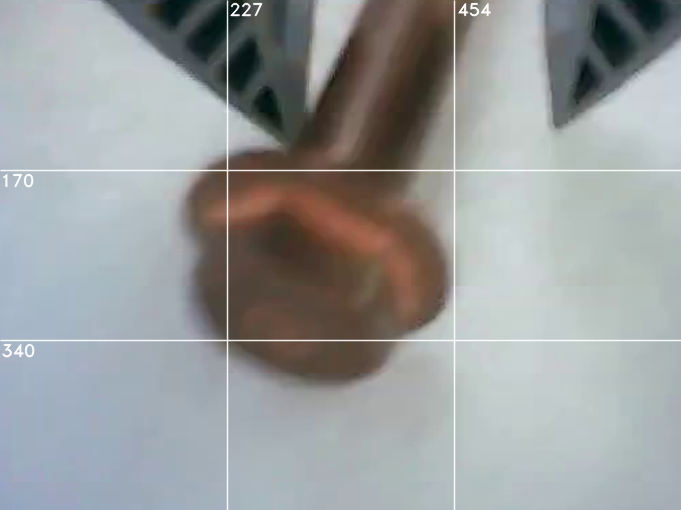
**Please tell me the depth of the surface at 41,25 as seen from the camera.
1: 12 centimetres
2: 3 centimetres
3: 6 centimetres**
1: 12 centimetres

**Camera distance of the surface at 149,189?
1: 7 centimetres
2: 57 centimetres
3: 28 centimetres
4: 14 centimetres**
4: 14 centimetres

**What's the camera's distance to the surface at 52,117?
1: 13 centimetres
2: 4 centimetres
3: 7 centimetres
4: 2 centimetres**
1: 13 centimetres

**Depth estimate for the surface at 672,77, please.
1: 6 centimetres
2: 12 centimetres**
2: 12 centimetres

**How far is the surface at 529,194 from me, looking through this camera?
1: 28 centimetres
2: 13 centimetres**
2: 13 centimetres

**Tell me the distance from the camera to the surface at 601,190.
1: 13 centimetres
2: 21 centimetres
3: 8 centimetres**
1: 13 centimetres

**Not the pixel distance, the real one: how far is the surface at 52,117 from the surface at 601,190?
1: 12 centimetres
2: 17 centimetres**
1: 12 centimetres

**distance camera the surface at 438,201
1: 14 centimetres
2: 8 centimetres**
1: 14 centimetres

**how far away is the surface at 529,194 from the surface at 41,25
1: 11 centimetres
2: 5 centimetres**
1: 11 centimetres

